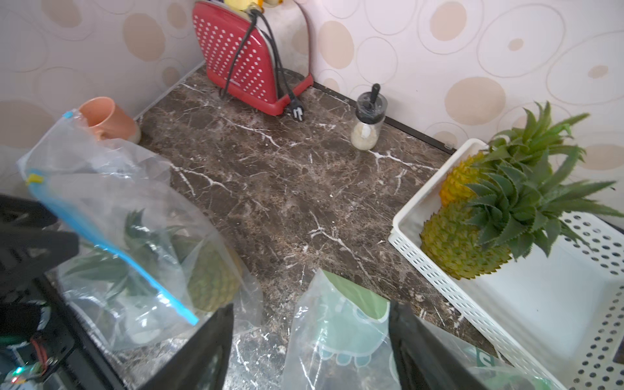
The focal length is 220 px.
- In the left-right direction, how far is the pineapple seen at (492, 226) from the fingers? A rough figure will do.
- right by 22 centimeters
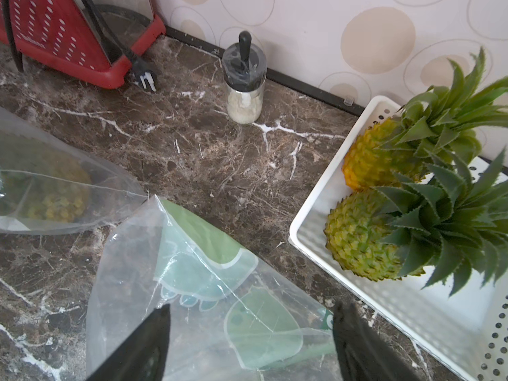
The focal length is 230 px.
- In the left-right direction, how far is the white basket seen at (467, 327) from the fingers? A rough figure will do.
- right by 33 centimeters
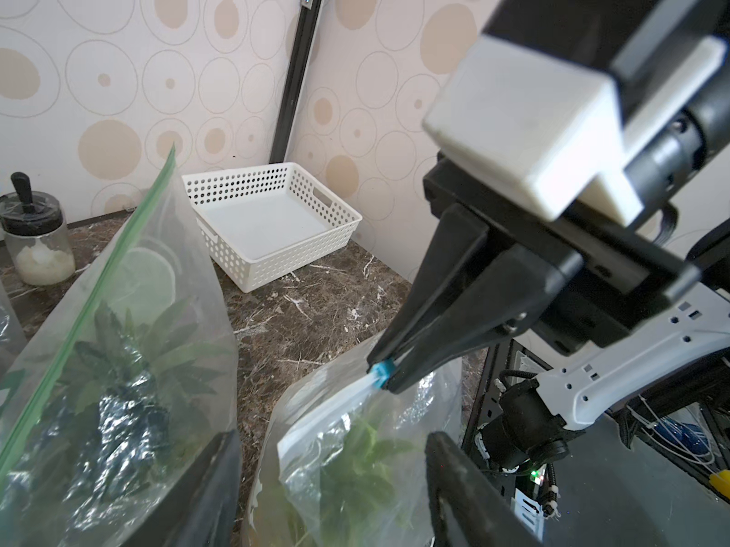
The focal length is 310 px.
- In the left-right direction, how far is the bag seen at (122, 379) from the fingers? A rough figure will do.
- left by 10 centimeters
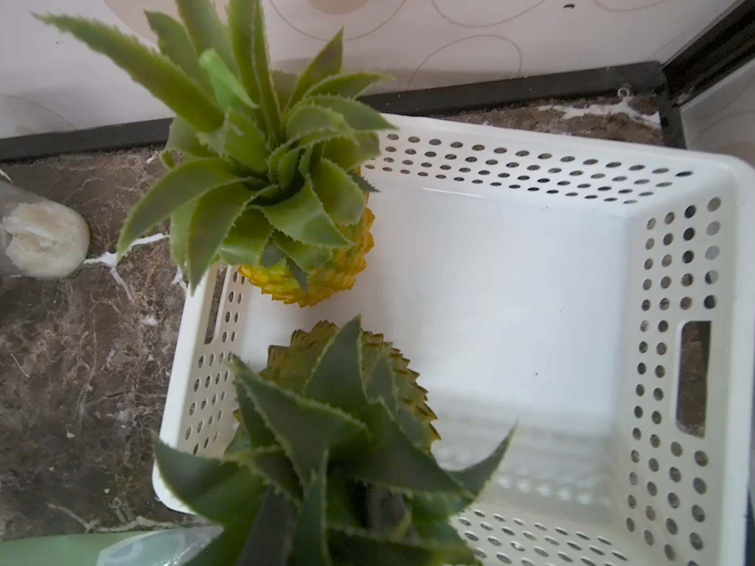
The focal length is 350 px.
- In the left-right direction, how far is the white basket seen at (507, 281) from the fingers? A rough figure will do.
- right by 14 centimeters
